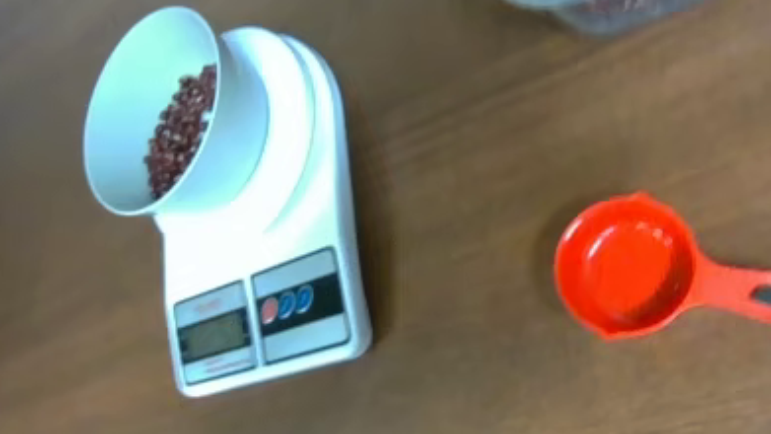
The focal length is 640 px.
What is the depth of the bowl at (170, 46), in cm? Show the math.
Real size ≈ 11.8 cm
Edge pixels: (175, 6), (175, 212)
Size in the image = 212 - 6 = 206 px
Distance from the camera = focal length · real size / size in the image = 640 · 11.8 / 206 = 36.7 cm
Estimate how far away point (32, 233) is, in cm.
57.1
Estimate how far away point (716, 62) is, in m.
0.290
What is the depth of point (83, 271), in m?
0.520
